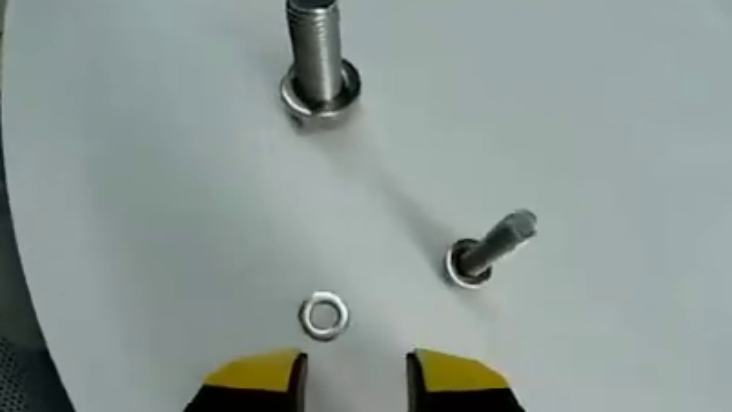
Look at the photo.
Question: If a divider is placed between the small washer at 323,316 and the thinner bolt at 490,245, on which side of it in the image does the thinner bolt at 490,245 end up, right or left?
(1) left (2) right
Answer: 2

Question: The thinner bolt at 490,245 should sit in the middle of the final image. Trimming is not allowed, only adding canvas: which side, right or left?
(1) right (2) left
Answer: 1

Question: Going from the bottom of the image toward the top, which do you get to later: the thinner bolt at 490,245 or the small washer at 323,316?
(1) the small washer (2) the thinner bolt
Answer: 2

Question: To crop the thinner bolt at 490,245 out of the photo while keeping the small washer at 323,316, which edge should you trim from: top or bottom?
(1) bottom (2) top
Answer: 2

